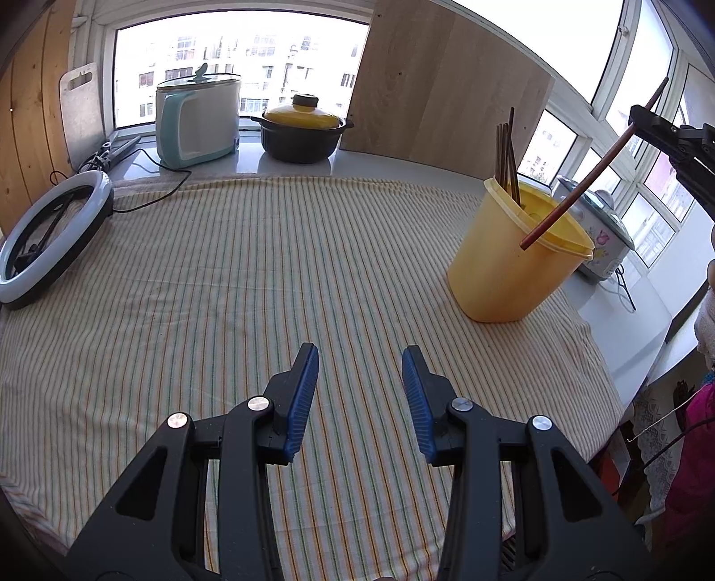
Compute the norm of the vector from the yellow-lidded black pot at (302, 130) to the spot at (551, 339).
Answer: 503 millimeters
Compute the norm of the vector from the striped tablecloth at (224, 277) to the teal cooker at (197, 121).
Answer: 289 millimeters
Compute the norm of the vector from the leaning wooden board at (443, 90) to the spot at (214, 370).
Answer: 671 millimeters
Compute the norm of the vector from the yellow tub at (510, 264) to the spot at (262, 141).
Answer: 461 millimeters
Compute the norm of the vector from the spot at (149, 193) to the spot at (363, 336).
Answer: 355 millimeters
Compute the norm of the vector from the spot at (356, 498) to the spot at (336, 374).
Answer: 104 millimeters
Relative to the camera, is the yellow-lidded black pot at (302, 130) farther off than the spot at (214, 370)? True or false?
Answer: true
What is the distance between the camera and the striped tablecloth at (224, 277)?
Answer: 253 millimeters
